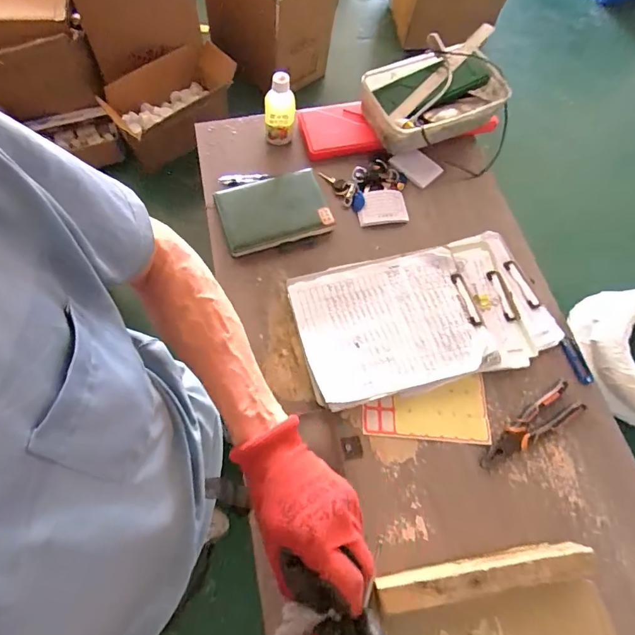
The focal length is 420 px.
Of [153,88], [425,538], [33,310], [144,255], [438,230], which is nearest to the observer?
[33,310]

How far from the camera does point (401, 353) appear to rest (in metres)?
0.711

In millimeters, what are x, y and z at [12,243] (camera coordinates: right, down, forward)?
(-169, -41, 208)

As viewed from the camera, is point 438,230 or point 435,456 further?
point 438,230

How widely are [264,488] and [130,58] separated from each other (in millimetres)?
1597

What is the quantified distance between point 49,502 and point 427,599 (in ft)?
1.720

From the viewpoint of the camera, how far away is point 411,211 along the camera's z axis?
32.18 inches

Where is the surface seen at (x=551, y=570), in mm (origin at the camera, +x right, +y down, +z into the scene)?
(284, 308, 599)

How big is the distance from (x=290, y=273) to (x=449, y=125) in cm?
41.0

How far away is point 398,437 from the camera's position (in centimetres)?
69.9

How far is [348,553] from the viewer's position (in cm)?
32.9

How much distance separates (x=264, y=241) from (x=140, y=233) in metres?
0.425

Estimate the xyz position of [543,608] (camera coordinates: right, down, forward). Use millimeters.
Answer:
(293, 381, 646)

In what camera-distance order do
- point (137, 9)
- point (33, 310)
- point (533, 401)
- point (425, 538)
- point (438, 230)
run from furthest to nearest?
point (137, 9) → point (438, 230) → point (533, 401) → point (425, 538) → point (33, 310)

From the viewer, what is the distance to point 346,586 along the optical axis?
1.058ft

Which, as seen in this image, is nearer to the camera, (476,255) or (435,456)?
(435,456)

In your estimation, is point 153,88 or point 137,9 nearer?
point 137,9

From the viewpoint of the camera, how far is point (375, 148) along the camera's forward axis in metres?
0.842

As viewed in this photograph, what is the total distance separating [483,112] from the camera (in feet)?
2.659

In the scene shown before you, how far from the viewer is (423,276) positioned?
74.8 cm

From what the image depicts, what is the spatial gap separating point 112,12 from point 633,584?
6.288 feet

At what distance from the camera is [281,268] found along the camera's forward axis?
0.766 meters

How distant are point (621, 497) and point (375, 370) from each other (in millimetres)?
380
